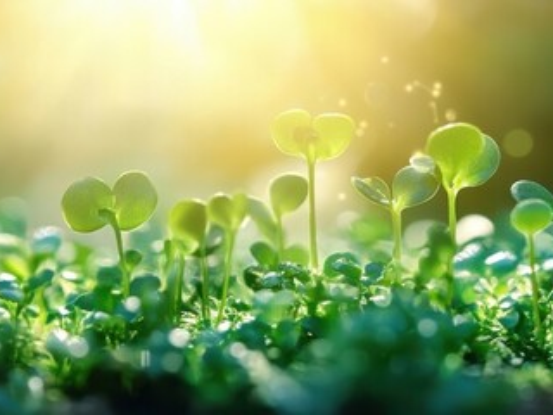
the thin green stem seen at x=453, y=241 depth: 38.9 centimetres
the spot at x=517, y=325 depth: 40.0 centimetres
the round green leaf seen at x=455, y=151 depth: 38.9 centimetres
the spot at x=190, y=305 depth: 41.7 centimetres
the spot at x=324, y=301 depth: 39.6 centimetres
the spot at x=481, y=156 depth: 39.7 centimetres
